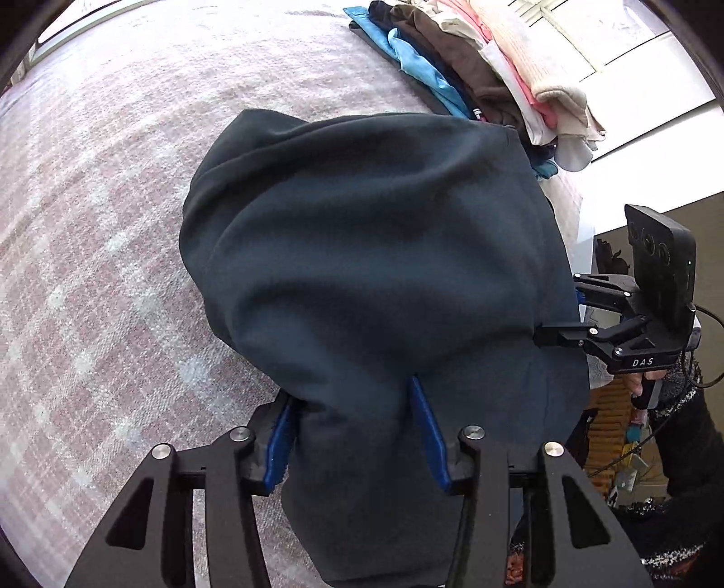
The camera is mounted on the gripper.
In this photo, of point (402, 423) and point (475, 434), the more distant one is point (402, 423).
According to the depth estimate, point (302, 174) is 113mm from the camera.
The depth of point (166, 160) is 119mm.
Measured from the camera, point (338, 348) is 104mm away.
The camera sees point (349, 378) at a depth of 101mm.
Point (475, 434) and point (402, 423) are 40mm apart.
